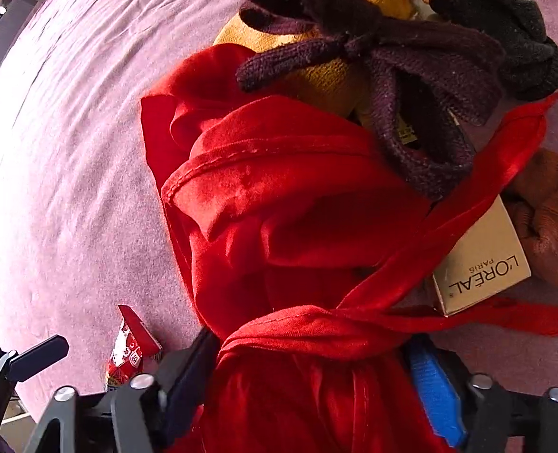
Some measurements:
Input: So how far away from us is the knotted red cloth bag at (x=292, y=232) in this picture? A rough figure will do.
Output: It's about 0.10 metres away.
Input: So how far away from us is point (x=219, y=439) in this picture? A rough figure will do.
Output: It's about 0.07 metres away.
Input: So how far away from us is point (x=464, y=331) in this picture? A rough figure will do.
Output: It's about 0.10 metres away.
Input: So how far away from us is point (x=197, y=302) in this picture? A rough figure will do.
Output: It's about 0.11 metres away.
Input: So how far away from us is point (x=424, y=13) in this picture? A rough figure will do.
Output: It's about 0.11 metres away.
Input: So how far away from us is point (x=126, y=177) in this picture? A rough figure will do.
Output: It's about 0.19 metres away.
